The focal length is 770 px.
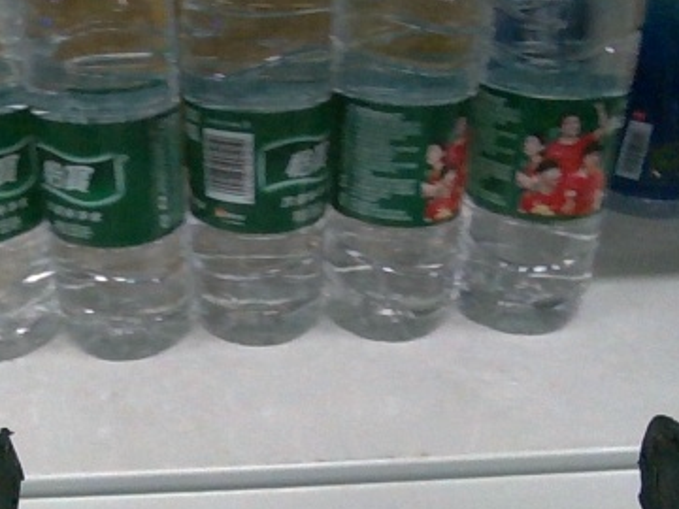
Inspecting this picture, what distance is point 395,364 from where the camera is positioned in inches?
14.00

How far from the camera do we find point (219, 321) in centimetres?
36.4

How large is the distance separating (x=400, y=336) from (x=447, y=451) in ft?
0.26

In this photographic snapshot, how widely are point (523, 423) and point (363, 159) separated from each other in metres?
0.13

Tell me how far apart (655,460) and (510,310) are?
281 mm

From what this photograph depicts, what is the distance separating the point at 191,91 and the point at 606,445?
0.22 m

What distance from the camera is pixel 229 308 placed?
0.36 m

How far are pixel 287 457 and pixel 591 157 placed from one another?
7.14 inches

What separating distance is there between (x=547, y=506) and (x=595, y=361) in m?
0.09

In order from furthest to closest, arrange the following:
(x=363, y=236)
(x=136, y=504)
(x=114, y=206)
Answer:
(x=363, y=236)
(x=114, y=206)
(x=136, y=504)

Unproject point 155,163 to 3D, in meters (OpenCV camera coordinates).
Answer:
(-0.077, -0.038, 0.312)

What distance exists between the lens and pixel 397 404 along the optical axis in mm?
329

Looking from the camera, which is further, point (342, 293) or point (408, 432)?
point (342, 293)

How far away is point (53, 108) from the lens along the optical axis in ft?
0.96

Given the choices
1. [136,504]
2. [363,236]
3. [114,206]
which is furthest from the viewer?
[363,236]

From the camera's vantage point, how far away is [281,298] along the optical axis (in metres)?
0.36

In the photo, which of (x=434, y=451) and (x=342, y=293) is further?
(x=342, y=293)

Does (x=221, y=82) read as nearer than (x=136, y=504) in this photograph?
No

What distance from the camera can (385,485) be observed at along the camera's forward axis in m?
0.29

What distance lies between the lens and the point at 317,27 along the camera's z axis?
310 mm

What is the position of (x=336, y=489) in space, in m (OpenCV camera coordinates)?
(-0.001, 0.091, 0.289)

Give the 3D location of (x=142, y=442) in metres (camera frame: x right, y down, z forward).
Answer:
(-0.080, 0.076, 0.297)

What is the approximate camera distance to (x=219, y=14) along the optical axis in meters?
0.30
